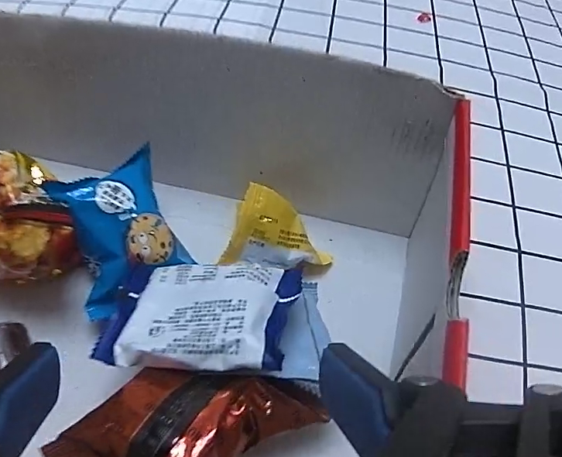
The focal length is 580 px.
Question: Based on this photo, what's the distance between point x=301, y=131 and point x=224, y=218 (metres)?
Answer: 0.073 metres

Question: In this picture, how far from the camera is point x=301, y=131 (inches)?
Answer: 11.8 inches

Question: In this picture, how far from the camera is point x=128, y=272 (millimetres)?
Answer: 270 millimetres

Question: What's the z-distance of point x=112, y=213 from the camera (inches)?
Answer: 10.8 inches

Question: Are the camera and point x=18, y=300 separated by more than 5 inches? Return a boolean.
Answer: true

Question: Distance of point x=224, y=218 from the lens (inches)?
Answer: 13.3 inches

